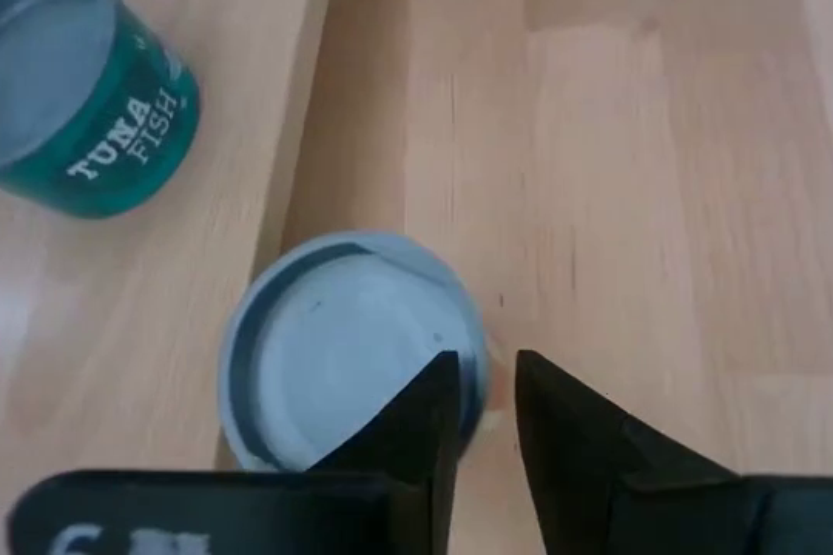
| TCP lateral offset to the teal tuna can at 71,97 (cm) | left 10.4 |
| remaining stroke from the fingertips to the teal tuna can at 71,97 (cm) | 3.8 |
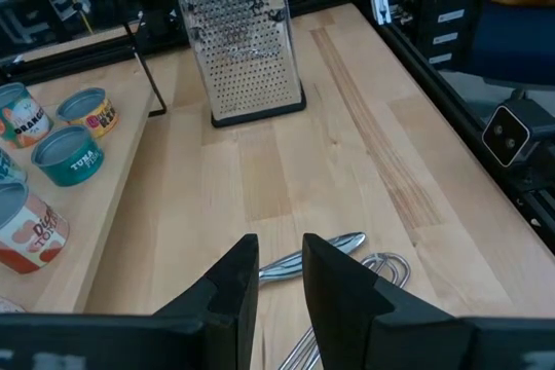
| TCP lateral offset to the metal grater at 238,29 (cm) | left 2.1 |
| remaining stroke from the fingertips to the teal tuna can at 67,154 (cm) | 24.6 |
